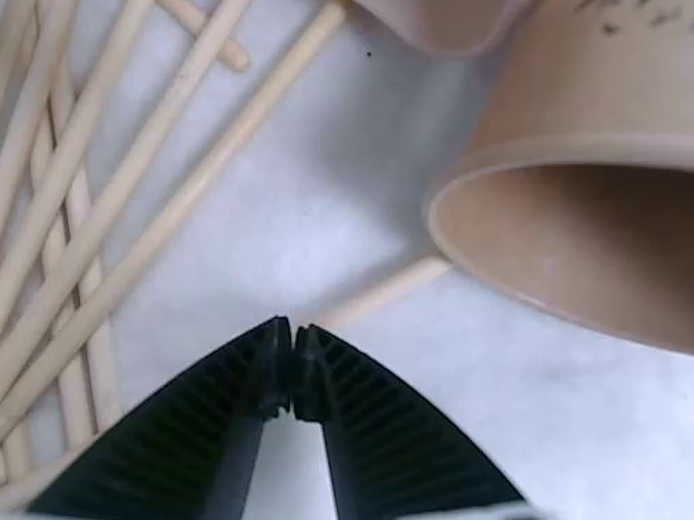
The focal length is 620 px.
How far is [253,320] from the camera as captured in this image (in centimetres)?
13.6

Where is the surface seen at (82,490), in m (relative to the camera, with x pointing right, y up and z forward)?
(-0.037, -0.032, 0.086)

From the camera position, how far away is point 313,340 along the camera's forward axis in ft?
0.408

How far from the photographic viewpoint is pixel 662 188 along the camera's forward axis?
13.2cm

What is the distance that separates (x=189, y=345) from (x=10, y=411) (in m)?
0.039

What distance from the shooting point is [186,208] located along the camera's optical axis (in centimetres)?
13.8

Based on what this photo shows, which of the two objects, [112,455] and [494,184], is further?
[494,184]

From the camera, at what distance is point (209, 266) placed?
0.448ft

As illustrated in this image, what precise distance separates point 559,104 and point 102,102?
10.1cm

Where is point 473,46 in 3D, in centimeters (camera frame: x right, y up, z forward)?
(2.7, 4.6, 13.4)

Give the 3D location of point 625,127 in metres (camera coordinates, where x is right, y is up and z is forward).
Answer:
(0.032, 0.015, 0.073)

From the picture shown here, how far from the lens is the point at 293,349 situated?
0.131 metres

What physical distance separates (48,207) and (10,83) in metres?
0.030

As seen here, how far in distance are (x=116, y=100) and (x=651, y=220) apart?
4.70 inches

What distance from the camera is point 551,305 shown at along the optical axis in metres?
0.131

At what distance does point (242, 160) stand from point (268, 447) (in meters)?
0.063

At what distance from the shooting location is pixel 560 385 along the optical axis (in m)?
0.134

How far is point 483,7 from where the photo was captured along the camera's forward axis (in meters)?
0.132

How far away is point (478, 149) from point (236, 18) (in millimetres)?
75

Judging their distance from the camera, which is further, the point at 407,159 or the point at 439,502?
the point at 407,159
